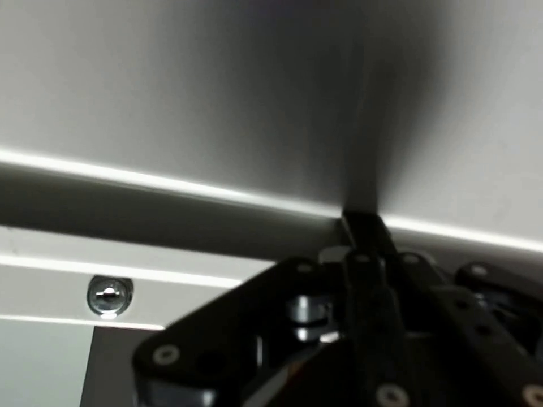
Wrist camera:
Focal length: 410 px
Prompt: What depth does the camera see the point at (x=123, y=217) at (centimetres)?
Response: Around 15.3 cm

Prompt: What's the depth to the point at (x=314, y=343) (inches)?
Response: Around 4.7 in

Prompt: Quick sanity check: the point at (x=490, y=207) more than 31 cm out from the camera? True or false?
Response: False

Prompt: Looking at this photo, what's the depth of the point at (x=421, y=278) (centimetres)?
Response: Around 11.5 cm

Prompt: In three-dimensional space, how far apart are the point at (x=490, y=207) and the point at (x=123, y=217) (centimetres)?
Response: Around 15.4 cm

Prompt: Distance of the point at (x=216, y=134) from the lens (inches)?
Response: Around 6.2 in

